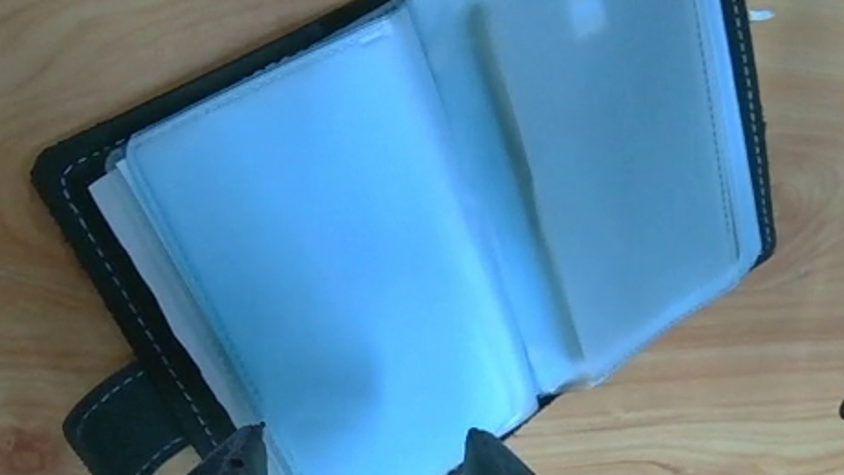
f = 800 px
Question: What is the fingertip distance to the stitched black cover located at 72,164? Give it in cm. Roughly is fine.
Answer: 7

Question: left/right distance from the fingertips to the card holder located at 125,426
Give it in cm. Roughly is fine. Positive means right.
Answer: -4

